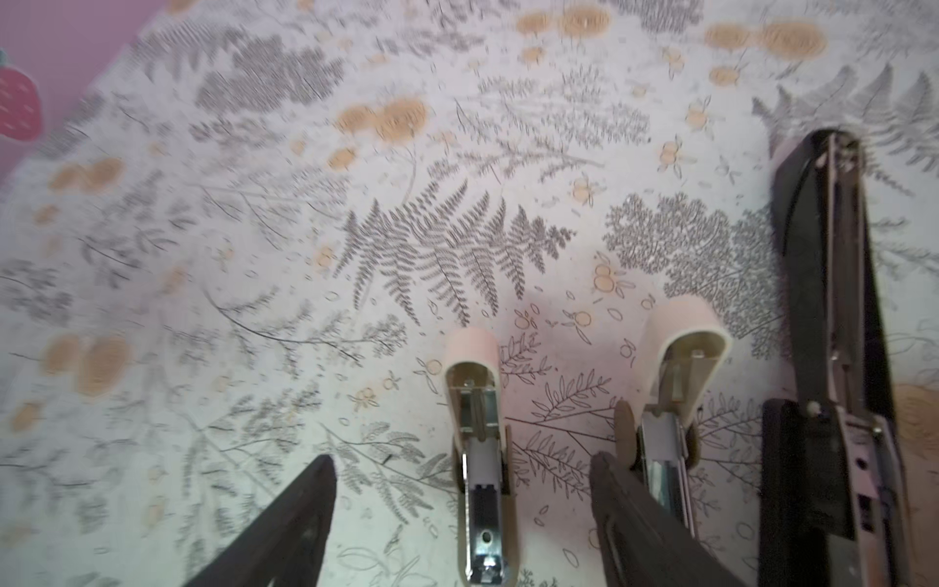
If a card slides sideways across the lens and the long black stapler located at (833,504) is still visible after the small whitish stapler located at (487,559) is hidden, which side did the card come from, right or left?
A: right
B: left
B
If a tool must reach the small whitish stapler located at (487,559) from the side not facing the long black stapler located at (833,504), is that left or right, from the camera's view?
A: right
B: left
B
